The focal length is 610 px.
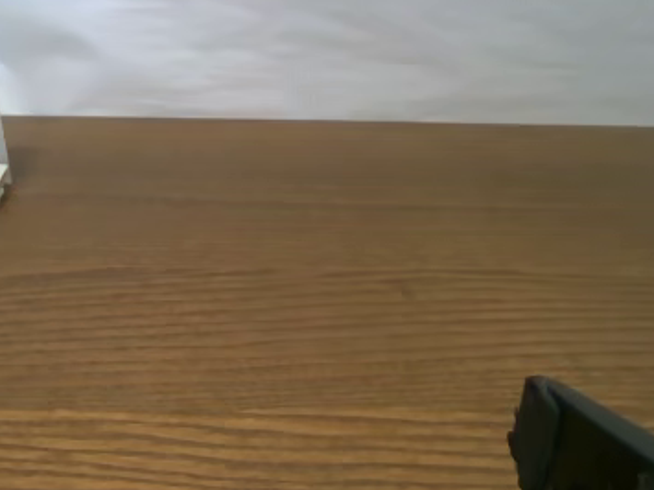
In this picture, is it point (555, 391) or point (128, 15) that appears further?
point (128, 15)

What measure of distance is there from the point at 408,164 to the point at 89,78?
0.325 meters

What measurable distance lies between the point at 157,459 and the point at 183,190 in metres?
0.263

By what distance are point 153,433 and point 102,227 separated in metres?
0.196

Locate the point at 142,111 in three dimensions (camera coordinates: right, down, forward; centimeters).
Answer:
(-19.2, -13.9, 60.3)

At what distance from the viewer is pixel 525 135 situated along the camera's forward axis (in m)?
0.671

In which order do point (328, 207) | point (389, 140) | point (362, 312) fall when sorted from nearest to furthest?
point (362, 312)
point (328, 207)
point (389, 140)

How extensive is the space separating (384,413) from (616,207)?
334 mm

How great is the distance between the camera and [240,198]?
0.495m

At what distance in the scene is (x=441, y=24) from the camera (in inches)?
24.17

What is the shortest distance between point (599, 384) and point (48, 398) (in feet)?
1.000

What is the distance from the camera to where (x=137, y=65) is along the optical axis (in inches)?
22.65

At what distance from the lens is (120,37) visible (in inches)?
21.94

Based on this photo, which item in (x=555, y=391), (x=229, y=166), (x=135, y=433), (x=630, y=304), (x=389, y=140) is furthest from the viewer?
(x=389, y=140)

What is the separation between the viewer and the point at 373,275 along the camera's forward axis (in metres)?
0.431

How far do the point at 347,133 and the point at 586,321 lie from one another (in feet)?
0.990

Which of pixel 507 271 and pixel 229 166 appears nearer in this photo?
pixel 507 271

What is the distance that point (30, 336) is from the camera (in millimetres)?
333

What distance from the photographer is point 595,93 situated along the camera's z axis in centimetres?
68.9

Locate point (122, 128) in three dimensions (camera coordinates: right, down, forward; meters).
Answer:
(-0.206, -0.118, 0.581)

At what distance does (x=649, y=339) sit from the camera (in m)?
0.413

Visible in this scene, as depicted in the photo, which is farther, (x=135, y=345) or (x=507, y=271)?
(x=507, y=271)

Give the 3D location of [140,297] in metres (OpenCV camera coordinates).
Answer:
(-0.121, 0.034, 0.378)
